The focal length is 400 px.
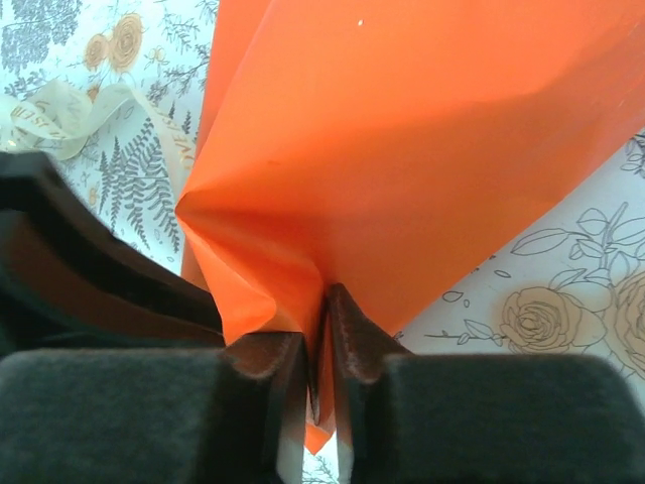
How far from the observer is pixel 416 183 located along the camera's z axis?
141 millimetres

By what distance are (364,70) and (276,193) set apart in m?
0.051

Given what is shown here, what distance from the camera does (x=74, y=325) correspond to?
0.386 feet

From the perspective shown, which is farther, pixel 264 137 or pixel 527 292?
pixel 527 292

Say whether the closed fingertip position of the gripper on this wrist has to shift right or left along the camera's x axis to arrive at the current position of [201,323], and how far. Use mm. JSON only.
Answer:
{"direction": "left", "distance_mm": 51}

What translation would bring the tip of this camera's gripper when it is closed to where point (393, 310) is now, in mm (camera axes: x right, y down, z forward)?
(31, 10, 16)

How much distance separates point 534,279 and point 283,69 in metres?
0.122

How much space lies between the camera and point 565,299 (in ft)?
0.486

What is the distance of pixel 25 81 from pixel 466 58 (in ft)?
1.411

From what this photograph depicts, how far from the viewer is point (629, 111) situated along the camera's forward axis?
0.450ft

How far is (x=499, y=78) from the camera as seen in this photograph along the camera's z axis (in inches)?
5.40

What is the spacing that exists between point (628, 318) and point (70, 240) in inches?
7.70

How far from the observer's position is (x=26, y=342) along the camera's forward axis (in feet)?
0.371

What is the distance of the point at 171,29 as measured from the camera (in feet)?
0.896

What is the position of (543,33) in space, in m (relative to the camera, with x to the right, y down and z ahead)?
(0.076, -0.072, 0.136)

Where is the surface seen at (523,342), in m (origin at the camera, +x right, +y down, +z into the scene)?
(0.078, 0.040, 0.155)

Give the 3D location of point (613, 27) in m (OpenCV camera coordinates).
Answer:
(0.098, -0.072, 0.133)

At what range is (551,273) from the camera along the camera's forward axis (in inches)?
5.94

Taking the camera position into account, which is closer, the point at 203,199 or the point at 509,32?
the point at 203,199

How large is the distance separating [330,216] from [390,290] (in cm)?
4.6

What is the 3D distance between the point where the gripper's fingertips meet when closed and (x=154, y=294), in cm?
6.7

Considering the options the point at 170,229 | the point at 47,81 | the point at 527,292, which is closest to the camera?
the point at 527,292

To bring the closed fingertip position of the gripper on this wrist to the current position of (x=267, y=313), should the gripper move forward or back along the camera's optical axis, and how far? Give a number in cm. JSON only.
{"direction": "back", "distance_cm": 5.1}

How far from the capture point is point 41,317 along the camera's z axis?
113 millimetres

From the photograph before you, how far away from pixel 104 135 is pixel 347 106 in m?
0.258

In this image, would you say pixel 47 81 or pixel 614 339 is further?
pixel 47 81

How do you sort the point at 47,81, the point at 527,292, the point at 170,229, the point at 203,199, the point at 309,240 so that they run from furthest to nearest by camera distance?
1. the point at 47,81
2. the point at 170,229
3. the point at 527,292
4. the point at 309,240
5. the point at 203,199
